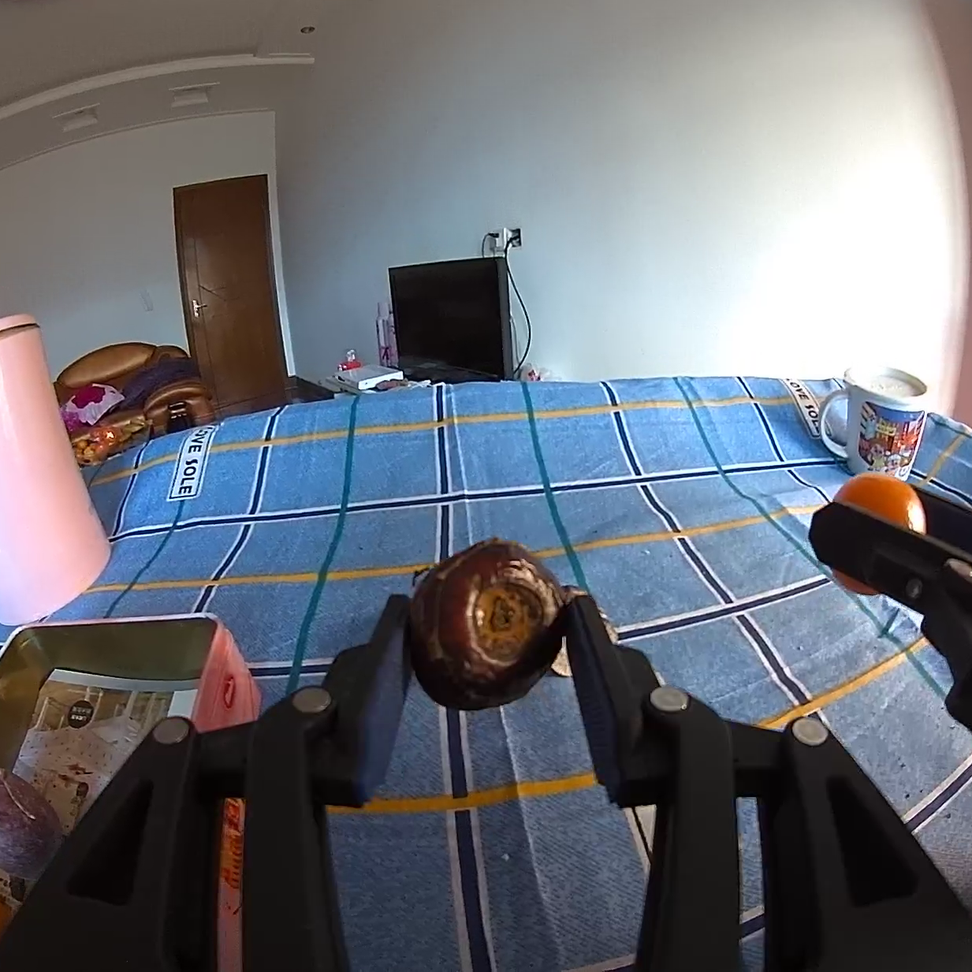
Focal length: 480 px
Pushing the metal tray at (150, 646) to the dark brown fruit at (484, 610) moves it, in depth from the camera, closer
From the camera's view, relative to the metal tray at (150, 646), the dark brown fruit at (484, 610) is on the right.
